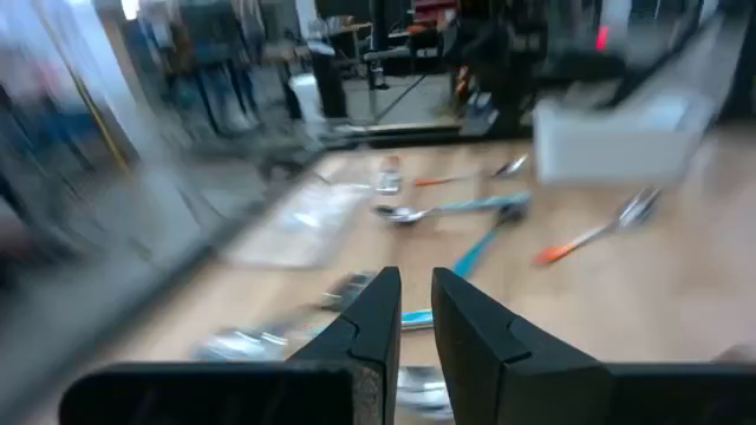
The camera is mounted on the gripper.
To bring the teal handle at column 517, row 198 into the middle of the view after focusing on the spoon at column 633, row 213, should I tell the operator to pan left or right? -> left
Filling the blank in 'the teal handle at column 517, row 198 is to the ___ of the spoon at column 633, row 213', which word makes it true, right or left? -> left
